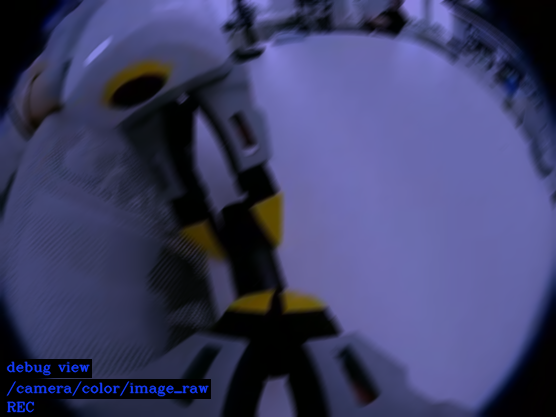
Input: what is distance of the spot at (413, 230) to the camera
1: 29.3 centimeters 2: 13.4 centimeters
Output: 2
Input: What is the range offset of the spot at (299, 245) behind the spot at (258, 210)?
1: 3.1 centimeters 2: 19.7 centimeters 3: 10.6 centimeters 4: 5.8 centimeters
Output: 1
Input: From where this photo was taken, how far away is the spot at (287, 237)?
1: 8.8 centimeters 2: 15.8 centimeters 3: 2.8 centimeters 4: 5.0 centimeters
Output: 2
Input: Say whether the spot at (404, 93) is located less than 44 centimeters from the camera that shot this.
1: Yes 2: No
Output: 1
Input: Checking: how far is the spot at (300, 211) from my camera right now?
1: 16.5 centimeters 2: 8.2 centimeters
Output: 1
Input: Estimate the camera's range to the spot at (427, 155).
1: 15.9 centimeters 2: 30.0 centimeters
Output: 1
